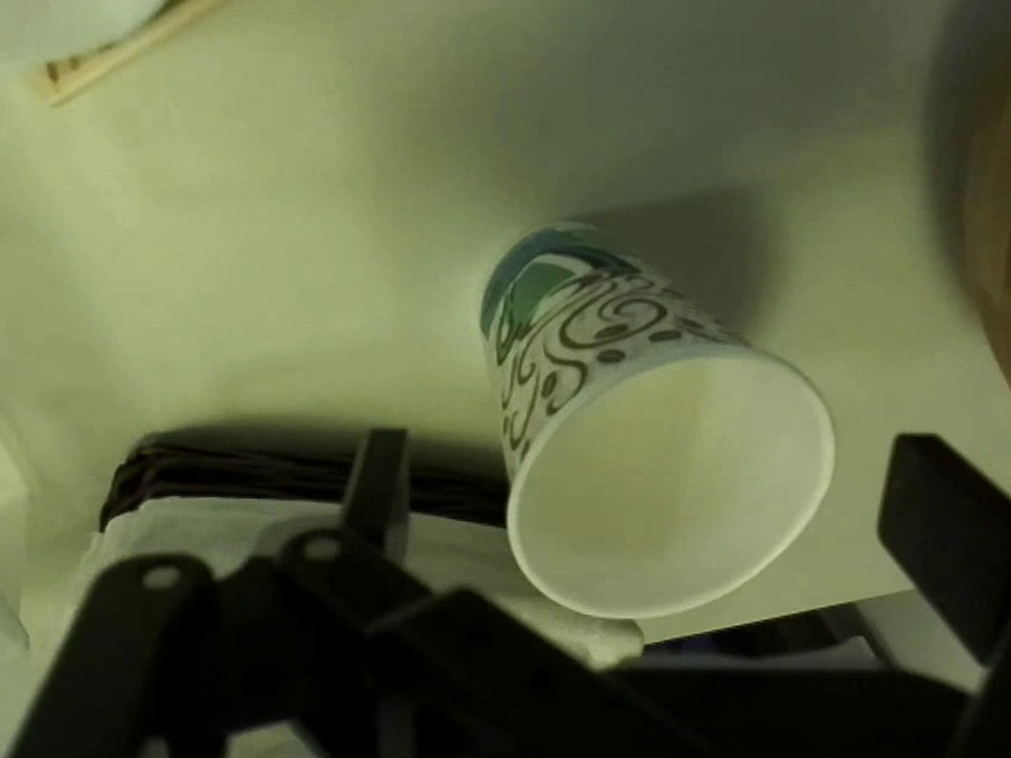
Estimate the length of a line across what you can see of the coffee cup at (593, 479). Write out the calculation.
Physical span ≈ 8.4 cm
Edge pixels: (527, 578), (708, 313)
Span in the image = √((708 - 527)² + (578 - 313)²) = 321 px
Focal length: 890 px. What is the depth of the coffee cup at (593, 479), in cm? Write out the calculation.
Distance from the camera = focal length × physical span / span in the image = 890 × 8.4 / 321 = 23.3 cm
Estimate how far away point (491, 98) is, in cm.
27.9
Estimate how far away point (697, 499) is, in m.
0.258
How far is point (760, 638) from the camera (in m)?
0.489
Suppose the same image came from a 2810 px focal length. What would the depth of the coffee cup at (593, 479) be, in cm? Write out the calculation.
Distance from the camera = focal length × physical span / span in the image = 2810 × 8.4 / 321 = 73.5 cm
